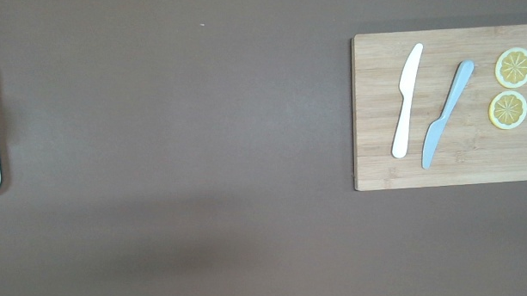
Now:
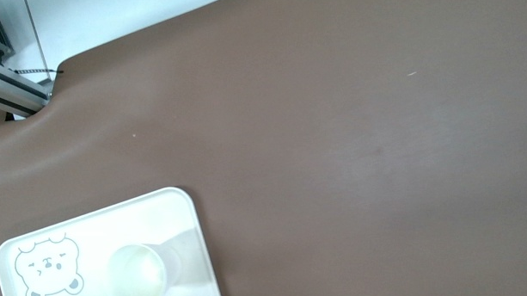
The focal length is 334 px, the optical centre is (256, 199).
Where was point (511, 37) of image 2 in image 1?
[285, 23]
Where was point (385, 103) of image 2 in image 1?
[174, 42]
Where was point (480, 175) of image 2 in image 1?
[228, 124]
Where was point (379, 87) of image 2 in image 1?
[173, 26]
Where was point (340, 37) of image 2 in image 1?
out of view
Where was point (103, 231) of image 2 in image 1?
out of view
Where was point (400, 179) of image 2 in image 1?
[168, 109]
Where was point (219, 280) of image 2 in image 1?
[2, 147]
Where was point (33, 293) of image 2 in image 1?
out of view
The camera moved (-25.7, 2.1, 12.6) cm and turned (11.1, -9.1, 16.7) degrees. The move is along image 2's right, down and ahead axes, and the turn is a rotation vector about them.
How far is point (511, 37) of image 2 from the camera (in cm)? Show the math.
Same point in image 1: (285, 23)
Lens distortion: small
With the camera's turn undone = (285, 23) rotated by (-11.1, 9.1, -16.7) degrees = (294, 88)
Parallax in x = 294 - 511 = -217 px
Pixels from centre = 294 - 256 = 38 px
Depth = (focal length × move right - pixels from centre × move ahead) / parallax = (334 × (-25.7) - 38 × 12.6) / (-217) = (-8583.8 - 478.8) / (-217) = -9062.6 / (-217) = 41.8 cm
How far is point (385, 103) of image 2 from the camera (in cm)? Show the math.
Same point in image 1: (174, 42)
Lens distortion: small
With the camera's turn undone = (174, 42) rotated by (-11.1, 9.1, -16.7) degrees = (203, 138)
Parallax in x = 203 - 385 = -182 px
Pixels from centre = 203 - 256 = -53 px
Depth = (focal length × move right - pixels from centre × move ahead) / parallax = (334 × (-25.7) - (-53) × 12.6) / (-182) = (-8583.8 - (-667.8)) / (-182) = -7916 / (-182) = 43.5 cm
